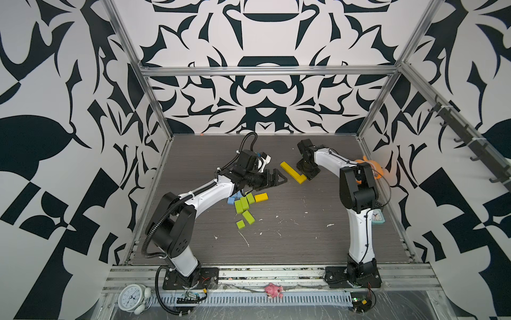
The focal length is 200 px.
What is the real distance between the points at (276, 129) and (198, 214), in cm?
83.6
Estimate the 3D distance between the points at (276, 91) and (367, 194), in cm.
67.9
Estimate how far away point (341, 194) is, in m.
0.633
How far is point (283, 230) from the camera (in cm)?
87.5
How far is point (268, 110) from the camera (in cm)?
114.5
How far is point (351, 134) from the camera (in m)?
1.275
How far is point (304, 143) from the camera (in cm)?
87.6
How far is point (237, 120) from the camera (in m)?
1.195
